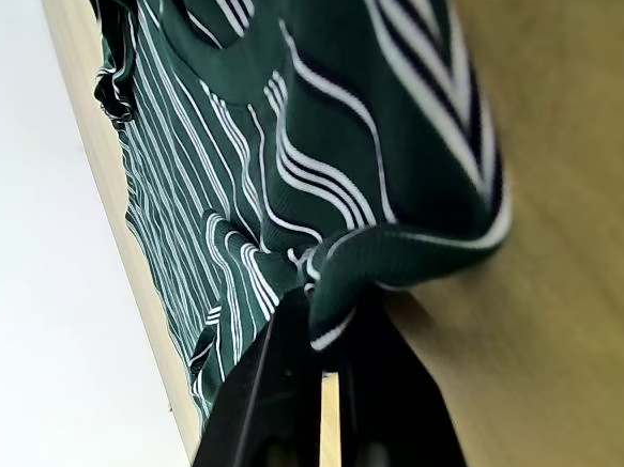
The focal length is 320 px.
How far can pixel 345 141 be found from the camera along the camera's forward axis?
7.0 cm

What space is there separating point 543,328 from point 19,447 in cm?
95.8

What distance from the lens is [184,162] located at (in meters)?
0.185

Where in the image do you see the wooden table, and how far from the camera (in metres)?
(571,249), 0.052 metres

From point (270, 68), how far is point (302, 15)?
0.092 ft

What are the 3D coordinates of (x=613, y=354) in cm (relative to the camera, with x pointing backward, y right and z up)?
(-5.0, 4.9, -2.0)

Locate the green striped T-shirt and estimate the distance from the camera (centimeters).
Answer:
(324,140), 7.2 centimeters

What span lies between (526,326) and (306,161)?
2.27 inches

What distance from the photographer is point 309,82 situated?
68 millimetres

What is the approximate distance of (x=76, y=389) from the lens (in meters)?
0.679

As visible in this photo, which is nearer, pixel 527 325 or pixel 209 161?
pixel 527 325

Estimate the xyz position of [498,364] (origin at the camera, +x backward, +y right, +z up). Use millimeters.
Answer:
(-66, 40, -28)

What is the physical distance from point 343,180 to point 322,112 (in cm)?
1.5

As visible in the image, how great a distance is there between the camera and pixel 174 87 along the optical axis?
0.539 ft

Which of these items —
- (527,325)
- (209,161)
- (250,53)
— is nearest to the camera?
(527,325)

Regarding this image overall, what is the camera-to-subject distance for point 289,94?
7.4 centimetres

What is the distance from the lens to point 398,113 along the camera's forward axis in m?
0.057

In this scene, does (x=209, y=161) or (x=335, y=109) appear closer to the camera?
(x=335, y=109)

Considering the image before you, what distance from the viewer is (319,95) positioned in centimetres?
6.8
